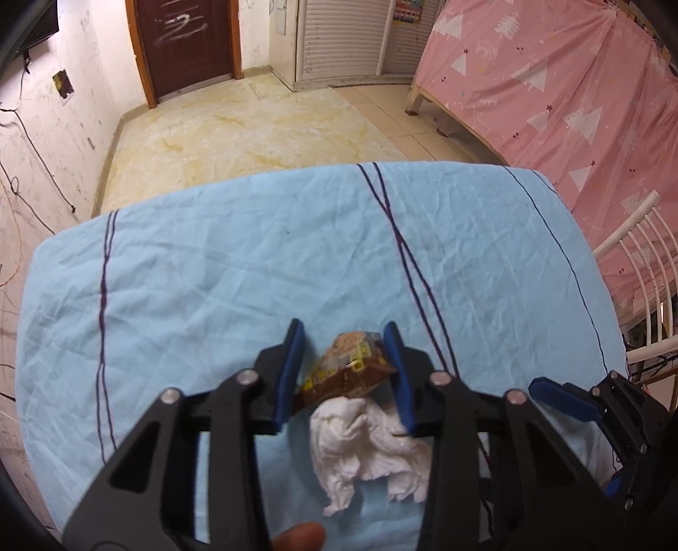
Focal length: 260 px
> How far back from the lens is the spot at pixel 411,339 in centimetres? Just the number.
13.2
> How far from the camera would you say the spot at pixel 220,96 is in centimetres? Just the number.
156.6
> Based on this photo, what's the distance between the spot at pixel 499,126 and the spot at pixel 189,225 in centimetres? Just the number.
151.9
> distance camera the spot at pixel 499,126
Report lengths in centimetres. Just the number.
107.5
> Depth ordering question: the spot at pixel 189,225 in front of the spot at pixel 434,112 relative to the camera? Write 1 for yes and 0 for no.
1
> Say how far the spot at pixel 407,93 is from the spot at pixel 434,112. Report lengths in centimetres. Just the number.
40.7
